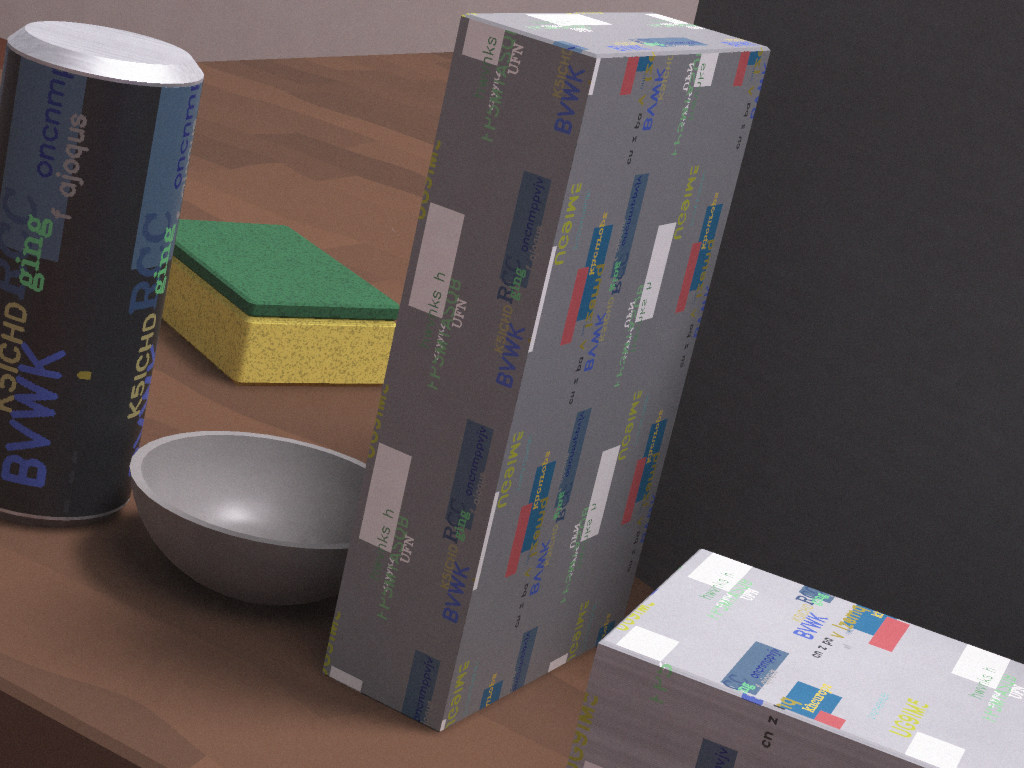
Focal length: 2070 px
Work out how far the box at pixel (538,350) is from the camera's viewpoint. Roughly is fine.
Answer: Its depth is about 489 millimetres.
Work out how far the bowl at pixel (253,504) is from the camera's viewpoint. Roughly is fine.
Answer: Its depth is about 603 millimetres.
Work out how far the point at (984,242) is from the camera's viewpoint. Roughly is fine.
Answer: Its depth is about 530 millimetres.
Work out how far the sponge at pixel (276,307) is from the camera's viewpoint. Roughly is fine.
Answer: Its depth is about 721 millimetres.
Work out how far the can at pixel (84,257) is from the camera's viewpoint. Roughly is fine.
Answer: Its depth is about 552 millimetres.
Work out how far the point at (838,441) is from the camera's viewpoint. Roughly is fine.
Answer: Its depth is about 572 millimetres.
Distance, the can at pixel (84,257) to the bowl at pixel (253,504)? Roughly is fine.
Answer: Approximately 94 millimetres.
Which is nearer to the camera, would you say: the point at (702,344) or the point at (577,336)?
Answer: Should be the point at (577,336).
